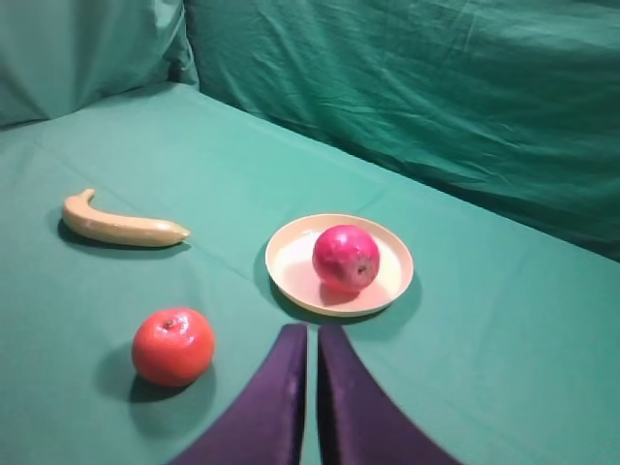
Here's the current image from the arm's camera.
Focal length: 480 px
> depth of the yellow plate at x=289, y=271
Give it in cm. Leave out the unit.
60
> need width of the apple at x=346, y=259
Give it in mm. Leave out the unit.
76
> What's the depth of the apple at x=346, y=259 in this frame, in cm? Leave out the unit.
53
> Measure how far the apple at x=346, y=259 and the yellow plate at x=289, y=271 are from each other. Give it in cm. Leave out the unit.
10
